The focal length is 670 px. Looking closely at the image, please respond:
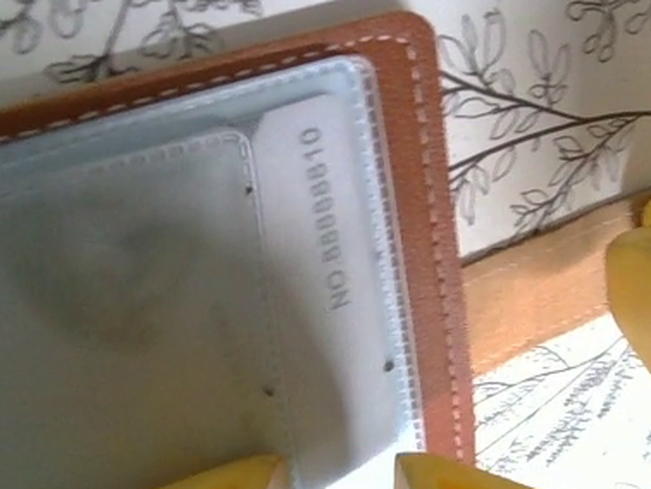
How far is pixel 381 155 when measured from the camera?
0.092 metres

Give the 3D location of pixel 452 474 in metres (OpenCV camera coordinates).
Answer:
(0.015, 0.028, 0.081)

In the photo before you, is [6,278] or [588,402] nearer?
[6,278]

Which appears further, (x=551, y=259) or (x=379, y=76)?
(x=551, y=259)

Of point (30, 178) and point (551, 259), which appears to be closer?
point (30, 178)

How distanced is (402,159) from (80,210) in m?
0.044

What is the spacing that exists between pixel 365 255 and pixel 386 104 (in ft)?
0.070

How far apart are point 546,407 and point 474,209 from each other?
0.160ft

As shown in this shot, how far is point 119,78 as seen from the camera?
0.074 metres

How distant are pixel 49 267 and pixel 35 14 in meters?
0.027

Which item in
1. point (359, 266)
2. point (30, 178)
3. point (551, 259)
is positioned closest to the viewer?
point (30, 178)

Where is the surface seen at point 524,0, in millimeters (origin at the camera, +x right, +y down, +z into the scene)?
(30, -36, 99)

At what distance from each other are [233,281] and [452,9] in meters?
0.049

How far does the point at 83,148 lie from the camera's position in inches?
2.88

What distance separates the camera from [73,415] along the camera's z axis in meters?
0.080

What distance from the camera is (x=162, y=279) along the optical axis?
0.266ft

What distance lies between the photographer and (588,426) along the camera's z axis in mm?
140

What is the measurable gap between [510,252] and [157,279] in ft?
0.197

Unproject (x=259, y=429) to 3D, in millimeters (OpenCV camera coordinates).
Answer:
(-9, 26, 93)

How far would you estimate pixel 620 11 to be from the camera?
110 millimetres

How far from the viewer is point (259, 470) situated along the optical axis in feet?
0.277

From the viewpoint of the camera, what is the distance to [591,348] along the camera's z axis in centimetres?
13.3

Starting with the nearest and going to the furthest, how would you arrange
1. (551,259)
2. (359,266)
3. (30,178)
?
1. (30,178)
2. (359,266)
3. (551,259)
